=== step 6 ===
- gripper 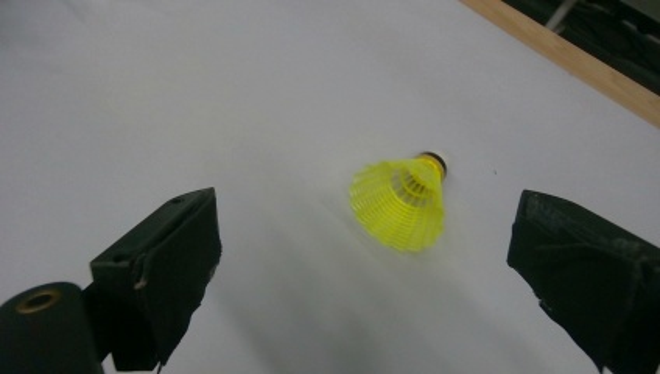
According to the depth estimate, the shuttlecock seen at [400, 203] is 24.5cm from the camera.
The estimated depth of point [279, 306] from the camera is 20.3cm.
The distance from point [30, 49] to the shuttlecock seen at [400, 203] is 32.5cm.
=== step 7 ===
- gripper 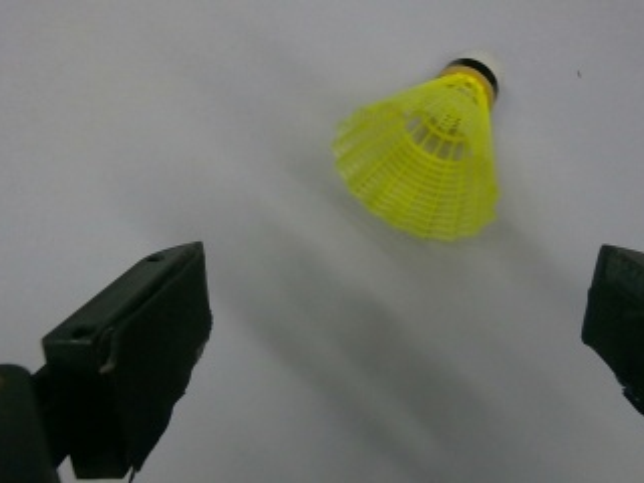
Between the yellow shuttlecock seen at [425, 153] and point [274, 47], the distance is 8.5cm.
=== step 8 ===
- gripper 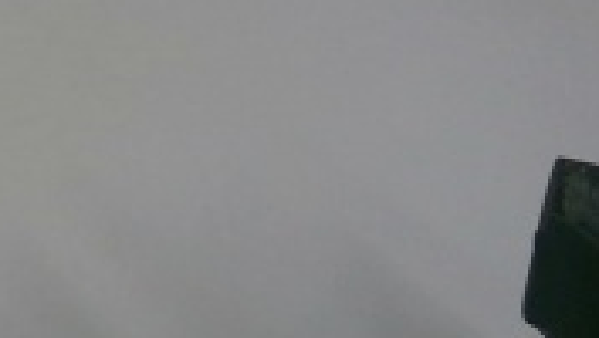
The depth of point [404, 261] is 20.4cm.
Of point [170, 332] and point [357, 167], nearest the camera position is point [170, 332].
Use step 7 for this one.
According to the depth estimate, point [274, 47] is 20.0cm from the camera.
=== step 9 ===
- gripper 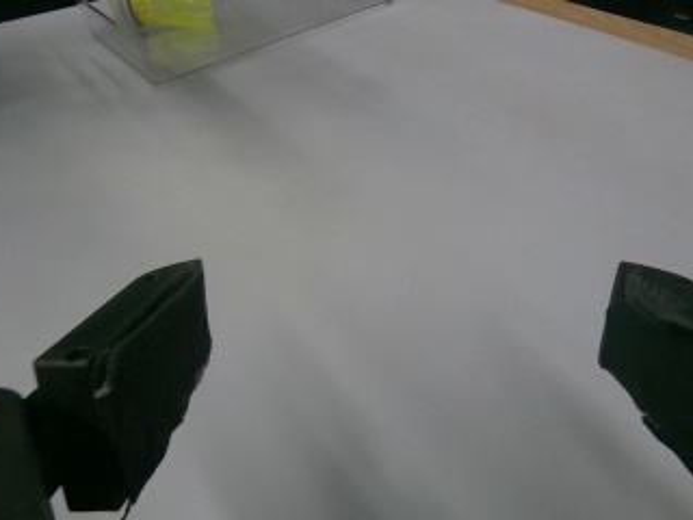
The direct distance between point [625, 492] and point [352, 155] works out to 21.4cm.
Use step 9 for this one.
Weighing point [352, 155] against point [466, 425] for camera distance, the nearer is point [466, 425].
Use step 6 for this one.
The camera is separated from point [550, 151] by 29.7cm.
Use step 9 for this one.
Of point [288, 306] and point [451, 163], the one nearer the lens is point [288, 306].
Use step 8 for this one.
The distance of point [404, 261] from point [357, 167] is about 3.4cm.
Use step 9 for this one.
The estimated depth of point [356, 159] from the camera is 28.2cm.
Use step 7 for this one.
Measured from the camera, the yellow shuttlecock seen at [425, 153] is 18.5cm away.
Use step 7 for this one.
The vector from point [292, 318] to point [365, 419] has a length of 4.8cm.
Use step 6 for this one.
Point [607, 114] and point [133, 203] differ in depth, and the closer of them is point [133, 203].
